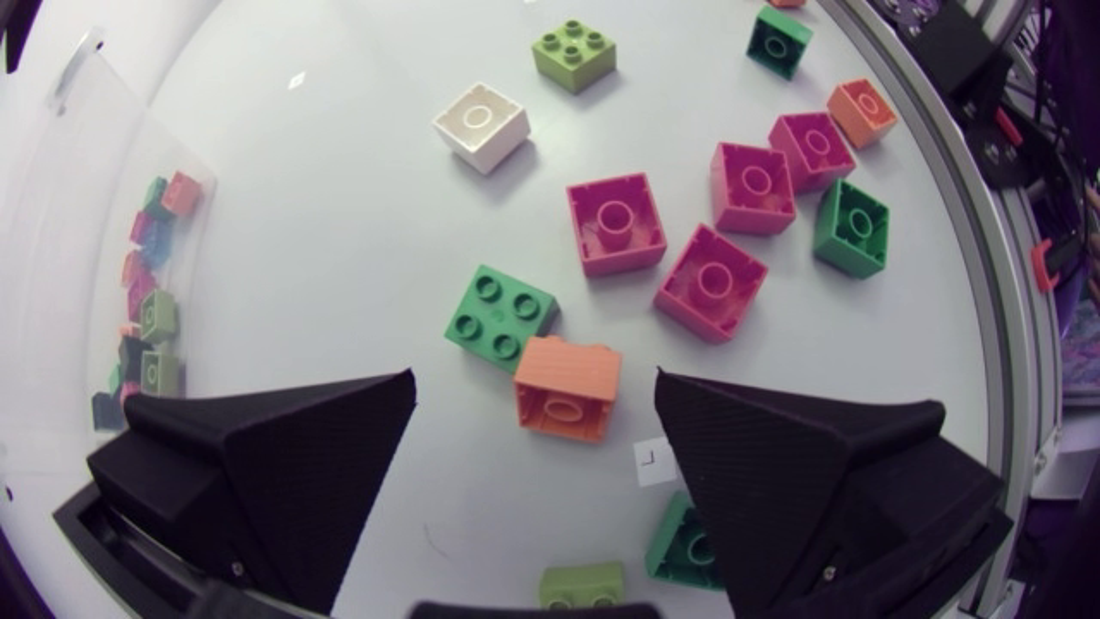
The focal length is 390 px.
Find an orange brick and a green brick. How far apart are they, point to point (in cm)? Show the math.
Orange brick: pixel (568, 372), depth ~ 11.8 cm
Green brick: pixel (506, 312), depth ~ 14.1 cm
Gap in the image plane ~ 2.7 cm
Depth gap = 14.1 - 11.8 = 2.3 cm
Distance = sqrt(gap in the image plane**2 + depth gap**2) = sqrt(2.7**2 + 2.3**2) = 3.5 cm
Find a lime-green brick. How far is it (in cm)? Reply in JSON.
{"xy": [574, 50], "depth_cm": 17.0}
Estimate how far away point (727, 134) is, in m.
0.165
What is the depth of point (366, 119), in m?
0.208
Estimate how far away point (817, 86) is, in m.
0.164
